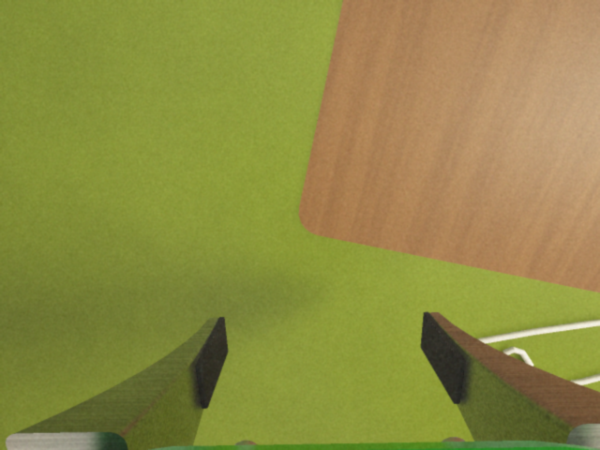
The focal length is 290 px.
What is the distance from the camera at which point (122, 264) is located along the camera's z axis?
0.15 meters

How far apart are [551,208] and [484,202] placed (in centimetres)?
3.2

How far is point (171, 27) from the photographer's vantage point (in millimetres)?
116

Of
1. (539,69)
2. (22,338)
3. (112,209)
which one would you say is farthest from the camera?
(22,338)

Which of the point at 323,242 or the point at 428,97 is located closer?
the point at 428,97

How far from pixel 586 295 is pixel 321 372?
14.6 cm

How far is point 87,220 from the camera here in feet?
0.47

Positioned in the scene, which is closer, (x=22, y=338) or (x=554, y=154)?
(x=554, y=154)

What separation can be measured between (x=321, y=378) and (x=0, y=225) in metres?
0.19

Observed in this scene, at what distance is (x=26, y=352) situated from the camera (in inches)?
6.84

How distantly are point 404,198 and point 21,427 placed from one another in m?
0.28

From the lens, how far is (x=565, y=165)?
12.9cm

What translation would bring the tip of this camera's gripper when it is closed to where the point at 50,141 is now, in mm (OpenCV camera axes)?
(-123, -81, 17)

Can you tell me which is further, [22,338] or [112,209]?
[22,338]

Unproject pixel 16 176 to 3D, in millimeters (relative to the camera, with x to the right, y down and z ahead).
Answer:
(-135, -23, 138)

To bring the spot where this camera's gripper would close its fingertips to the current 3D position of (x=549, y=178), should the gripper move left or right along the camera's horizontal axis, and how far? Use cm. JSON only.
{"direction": "right", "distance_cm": 10.3}

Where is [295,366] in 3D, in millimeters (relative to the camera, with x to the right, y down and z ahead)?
(-2, 83, 171)

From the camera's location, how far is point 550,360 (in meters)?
0.16

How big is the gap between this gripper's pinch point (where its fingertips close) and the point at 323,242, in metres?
0.04

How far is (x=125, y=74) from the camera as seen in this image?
122mm

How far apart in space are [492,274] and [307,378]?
0.12 meters

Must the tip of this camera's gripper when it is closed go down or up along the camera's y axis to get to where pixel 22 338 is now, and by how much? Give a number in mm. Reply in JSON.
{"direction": "down", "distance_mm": 24}

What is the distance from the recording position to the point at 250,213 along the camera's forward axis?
141 mm

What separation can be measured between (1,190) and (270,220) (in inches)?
5.16

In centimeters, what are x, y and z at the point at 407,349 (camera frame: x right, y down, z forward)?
(6.1, 7.0, 16.4)

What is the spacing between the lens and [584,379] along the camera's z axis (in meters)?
0.17

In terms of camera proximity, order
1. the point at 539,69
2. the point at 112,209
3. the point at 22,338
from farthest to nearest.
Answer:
the point at 22,338, the point at 112,209, the point at 539,69
